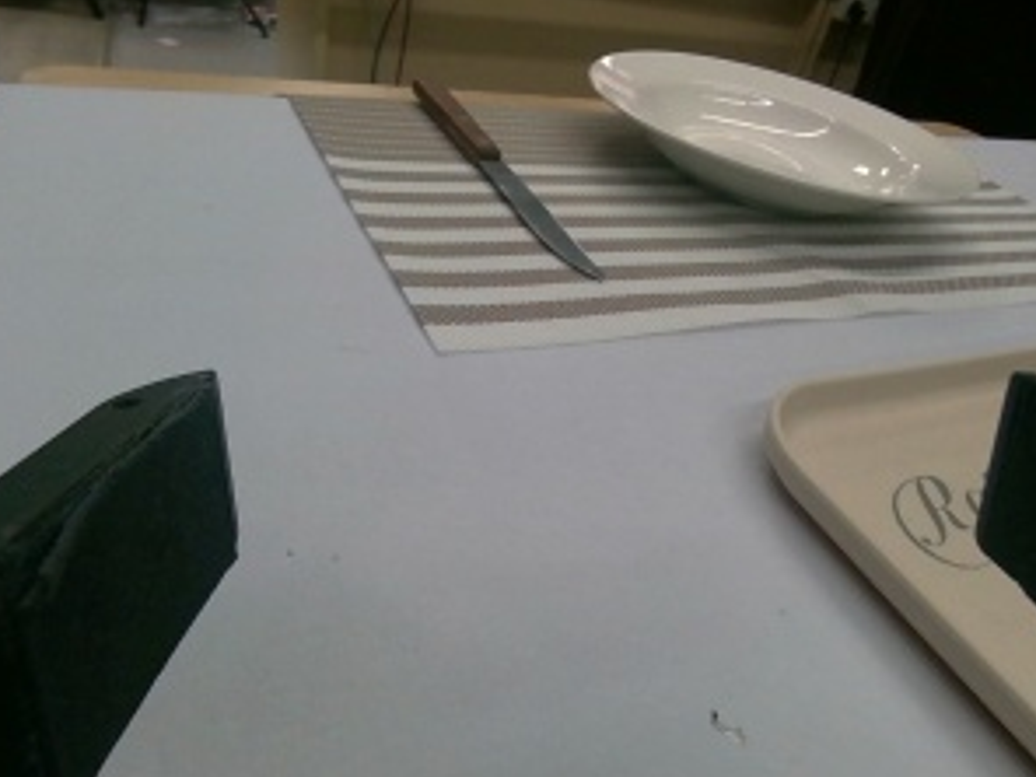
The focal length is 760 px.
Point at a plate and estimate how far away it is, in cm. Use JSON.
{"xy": [778, 124], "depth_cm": 47.2}
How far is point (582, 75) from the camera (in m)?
1.67
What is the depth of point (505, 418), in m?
0.21
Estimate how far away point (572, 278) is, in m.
0.29
